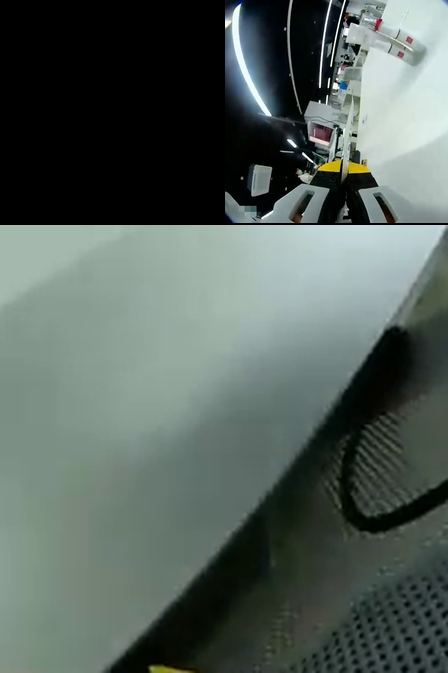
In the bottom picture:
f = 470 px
in the picture how much farther away the spot at 269,306 is than the spot at 294,494
a) 3.2cm b) 5.4cm
b
In this photo, does the spot at 96,350 lie less than 10cm from the point the shot was taken from?
a) No b) Yes
a
Depth estimate for the spot at 105,569, please.
a) 25.0cm b) 41.5cm c) 68.7cm d) 15.1cm
d
From the camera, how far is the spot at 256,330?
a) 16.1cm b) 23.1cm
b
How far away from the viewer does the spot at 49,605 sit?
a) 6.4cm b) 14.0cm
b
So how far away from us is the spot at 134,370 in this picture?
a) 40.7cm b) 20.1cm
b
Find the distance between the spot at 294,494 and the spot at 105,569.
a) 4.9cm b) 8.2cm c) 13.7cm
b
How far apart are the spot at 96,350 and the spot at 49,605 in real space, point to point?
a) 22.6cm b) 11.6cm
b
